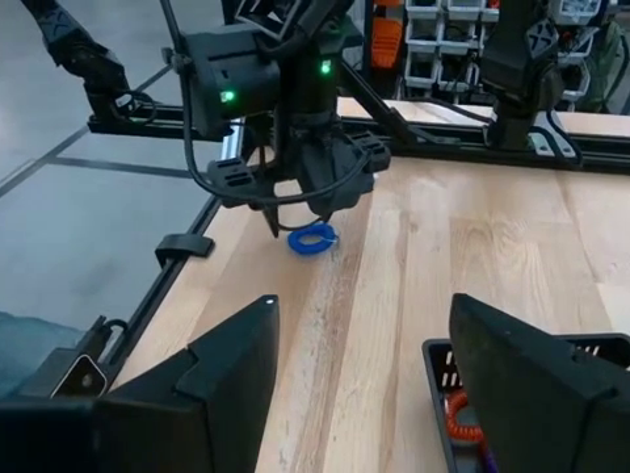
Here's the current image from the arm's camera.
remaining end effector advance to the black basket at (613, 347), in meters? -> 0.167 meters
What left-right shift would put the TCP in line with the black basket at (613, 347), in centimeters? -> Right: 20.4 centimeters
